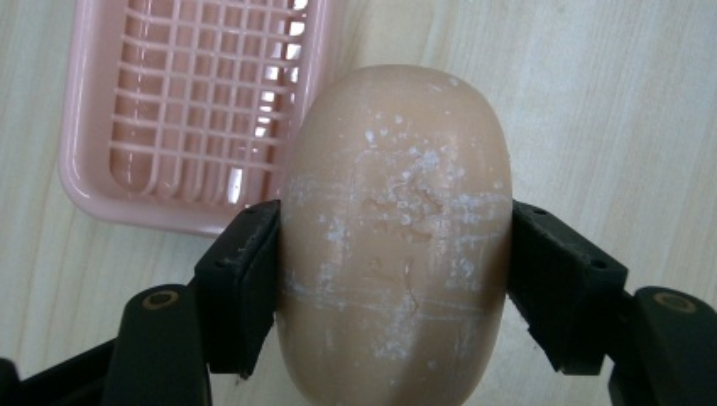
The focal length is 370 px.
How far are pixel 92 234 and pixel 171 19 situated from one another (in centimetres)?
9.5

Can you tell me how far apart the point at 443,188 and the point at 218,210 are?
0.088 metres

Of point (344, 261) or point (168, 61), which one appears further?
point (168, 61)

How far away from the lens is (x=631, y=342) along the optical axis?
2.51 inches

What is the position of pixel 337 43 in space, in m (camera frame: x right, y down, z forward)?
(-0.009, -0.066, 0.152)

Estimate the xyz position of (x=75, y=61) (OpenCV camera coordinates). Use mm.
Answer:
(-95, -47, 122)

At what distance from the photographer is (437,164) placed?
0.075 metres

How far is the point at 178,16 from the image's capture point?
140 millimetres

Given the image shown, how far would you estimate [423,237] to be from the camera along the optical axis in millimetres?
75

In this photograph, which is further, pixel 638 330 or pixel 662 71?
pixel 662 71

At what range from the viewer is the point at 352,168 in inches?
2.99

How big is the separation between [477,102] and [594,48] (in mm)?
109

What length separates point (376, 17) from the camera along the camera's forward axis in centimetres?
15.2

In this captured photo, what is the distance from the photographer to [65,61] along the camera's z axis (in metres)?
0.153

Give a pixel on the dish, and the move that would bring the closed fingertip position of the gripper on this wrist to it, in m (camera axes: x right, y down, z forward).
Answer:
(181, 109), offset (-0.077, -0.044, 0.027)

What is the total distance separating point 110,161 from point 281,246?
0.291 feet

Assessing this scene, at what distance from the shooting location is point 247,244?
7.4cm

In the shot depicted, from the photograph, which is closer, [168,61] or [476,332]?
[476,332]
